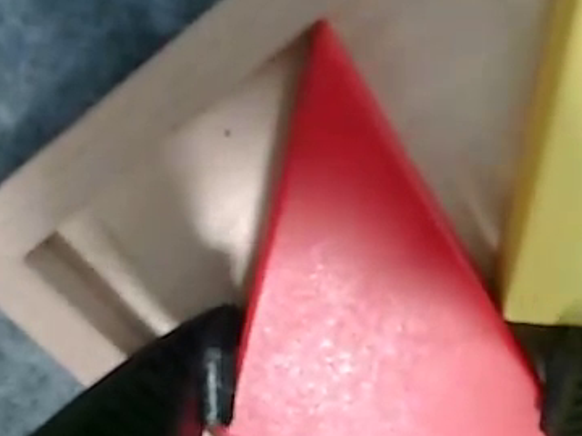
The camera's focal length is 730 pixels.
Q: How long would a straight line from the square wooden tray seen at column 105, row 230 to the red triangle seen at column 364, row 338 be in mm?
A: 43 mm
Q: How much distance lies between point column 424, row 225 and point column 529, row 62, point to point in mm?
A: 27 mm
Q: Distance between point column 304, row 37 and point column 52, row 154 please
[mm]
A: 39 mm
